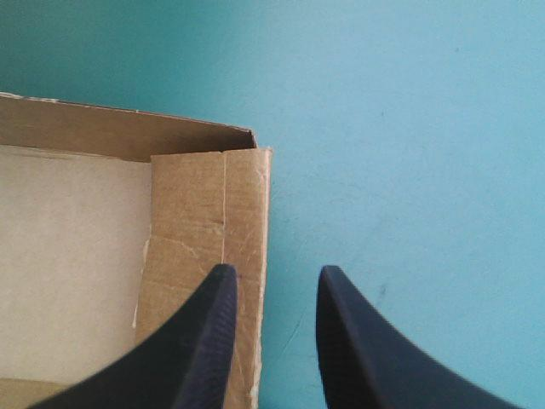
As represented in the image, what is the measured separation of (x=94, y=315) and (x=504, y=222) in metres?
0.313

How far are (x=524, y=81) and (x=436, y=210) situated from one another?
0.130 metres

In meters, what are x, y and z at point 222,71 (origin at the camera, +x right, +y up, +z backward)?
(-0.039, 0.090, -0.336)

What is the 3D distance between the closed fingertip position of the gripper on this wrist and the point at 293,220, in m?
0.209

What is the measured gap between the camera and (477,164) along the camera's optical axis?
1.109 ft

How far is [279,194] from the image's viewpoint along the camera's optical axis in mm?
331

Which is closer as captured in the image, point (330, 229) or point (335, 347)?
point (335, 347)

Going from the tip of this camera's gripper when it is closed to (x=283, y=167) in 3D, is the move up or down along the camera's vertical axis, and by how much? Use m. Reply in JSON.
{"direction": "up", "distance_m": 0.046}

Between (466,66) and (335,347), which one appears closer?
(335,347)

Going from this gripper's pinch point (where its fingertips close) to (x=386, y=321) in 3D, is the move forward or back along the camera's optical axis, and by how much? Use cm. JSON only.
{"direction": "back", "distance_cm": 3.3}

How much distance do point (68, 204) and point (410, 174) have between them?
25.6cm

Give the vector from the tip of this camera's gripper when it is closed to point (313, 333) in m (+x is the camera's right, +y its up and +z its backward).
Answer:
(0.031, -0.082, -0.201)

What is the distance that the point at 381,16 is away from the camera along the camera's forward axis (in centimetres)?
34.5

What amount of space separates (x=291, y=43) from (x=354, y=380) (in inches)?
11.94

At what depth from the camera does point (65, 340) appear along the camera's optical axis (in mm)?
288

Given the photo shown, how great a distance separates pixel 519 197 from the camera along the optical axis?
0.337 m

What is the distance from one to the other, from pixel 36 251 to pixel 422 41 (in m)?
0.333

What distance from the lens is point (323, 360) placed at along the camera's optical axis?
0.351 feet

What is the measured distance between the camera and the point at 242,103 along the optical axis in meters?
0.335

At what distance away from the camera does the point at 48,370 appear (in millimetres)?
285

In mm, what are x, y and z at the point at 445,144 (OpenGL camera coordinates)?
(139, 32, -338)

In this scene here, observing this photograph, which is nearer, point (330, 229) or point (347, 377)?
point (347, 377)

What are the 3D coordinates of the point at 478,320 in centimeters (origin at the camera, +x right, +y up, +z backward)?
(15.9, -10.5, -32.7)

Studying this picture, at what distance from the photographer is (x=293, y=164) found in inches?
13.14

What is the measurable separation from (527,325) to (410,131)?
0.574ft
